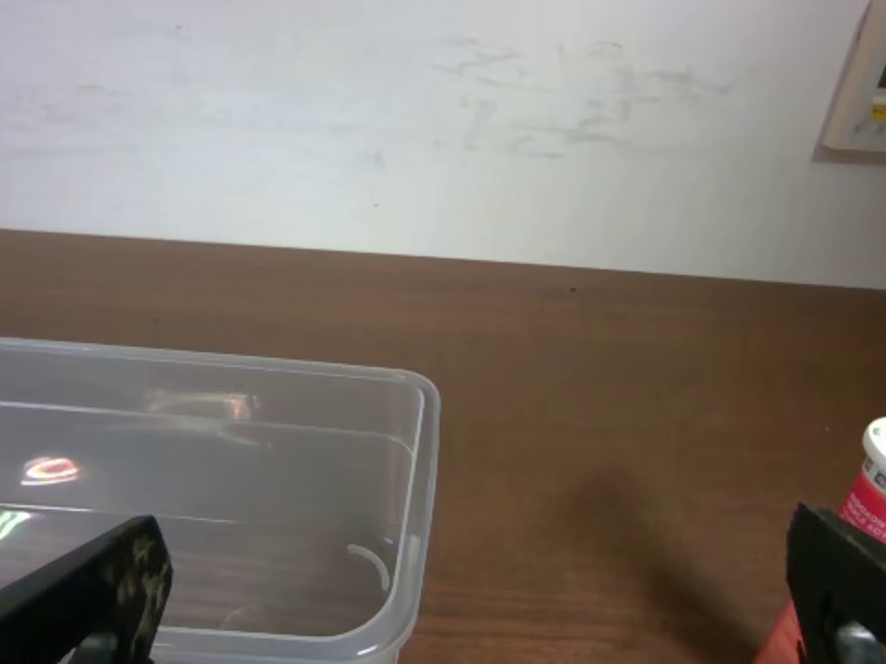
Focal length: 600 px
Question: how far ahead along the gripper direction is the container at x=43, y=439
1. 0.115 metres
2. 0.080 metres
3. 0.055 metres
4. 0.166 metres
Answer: 4

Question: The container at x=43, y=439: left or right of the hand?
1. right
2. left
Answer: 2

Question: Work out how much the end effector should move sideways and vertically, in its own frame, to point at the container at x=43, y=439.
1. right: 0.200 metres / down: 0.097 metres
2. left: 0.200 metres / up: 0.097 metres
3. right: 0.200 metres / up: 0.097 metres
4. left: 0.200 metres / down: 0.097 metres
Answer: 4

